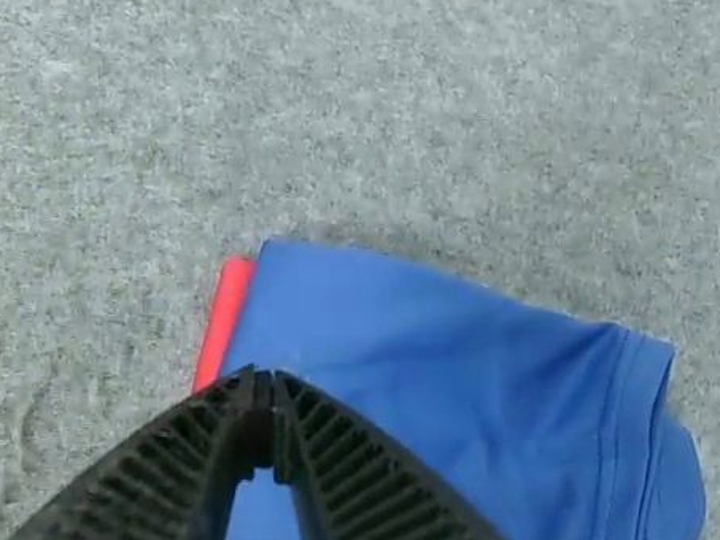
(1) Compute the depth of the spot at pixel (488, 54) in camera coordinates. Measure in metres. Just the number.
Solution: 0.347
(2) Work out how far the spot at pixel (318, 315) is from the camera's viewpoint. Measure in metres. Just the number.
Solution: 0.281
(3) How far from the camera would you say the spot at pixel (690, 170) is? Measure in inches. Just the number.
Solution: 13.8
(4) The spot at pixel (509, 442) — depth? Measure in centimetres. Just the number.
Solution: 28.2
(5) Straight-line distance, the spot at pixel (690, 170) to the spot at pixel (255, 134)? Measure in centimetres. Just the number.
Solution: 20.4
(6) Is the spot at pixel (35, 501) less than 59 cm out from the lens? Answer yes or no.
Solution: yes
